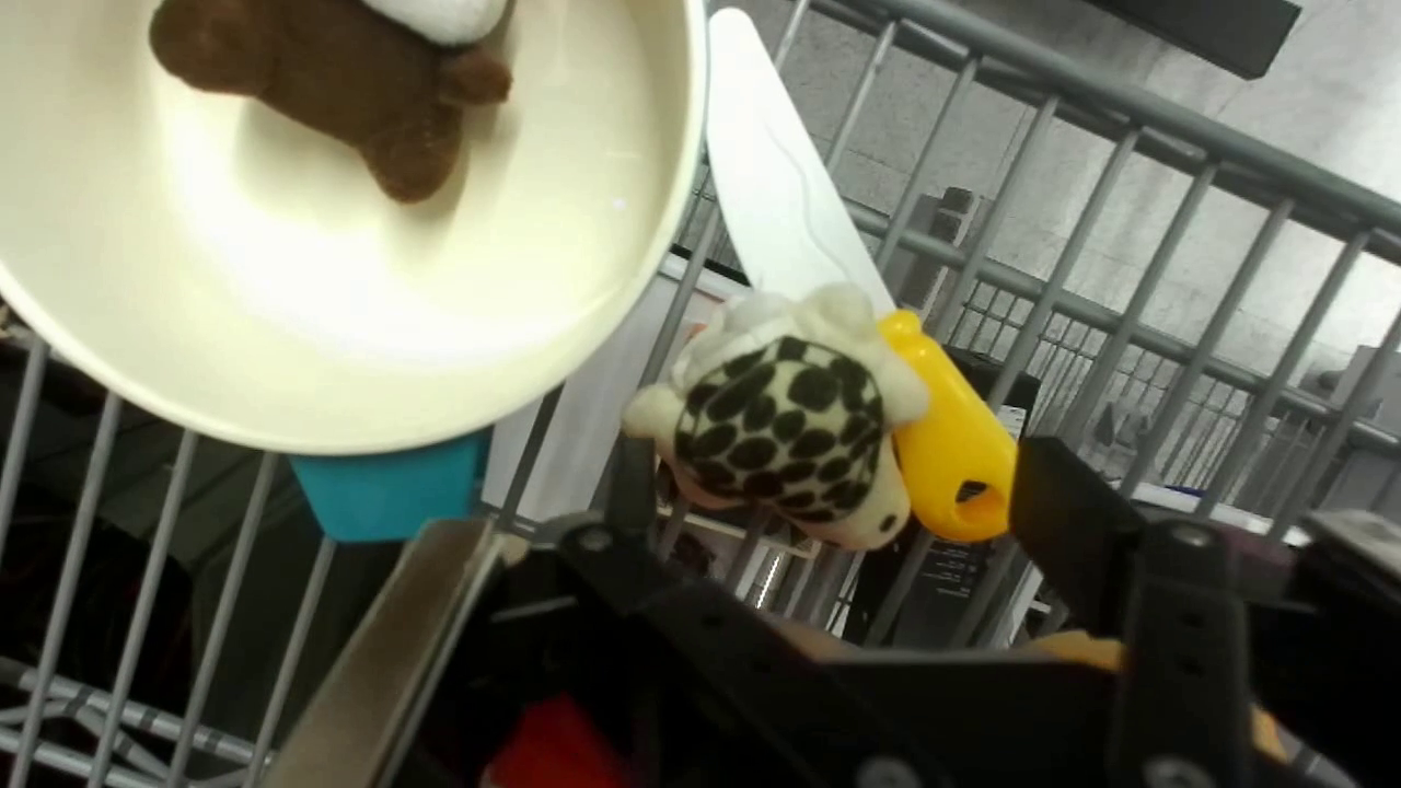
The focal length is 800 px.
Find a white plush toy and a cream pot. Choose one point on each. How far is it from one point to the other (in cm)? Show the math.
White plush toy: pixel (778, 420), depth ≈ 16.5 cm
Cream pot: pixel (570, 274), depth ≈ 17.8 cm
Gap across the image ≈ 5.5 cm
Depth gap = 17.8 - 16.5 = 1.3 cm
Total distance = sqrt(gap across the image^2 + depth gap^2) = sqrt(5.5^2 + 1.3^2) = 5.7 cm
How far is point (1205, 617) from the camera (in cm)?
9.4
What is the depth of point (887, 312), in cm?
18.3
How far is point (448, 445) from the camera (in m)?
0.14
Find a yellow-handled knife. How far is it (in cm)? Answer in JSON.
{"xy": [950, 442], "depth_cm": 18.1}
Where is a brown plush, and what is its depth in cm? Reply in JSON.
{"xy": [349, 88], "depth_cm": 15.0}
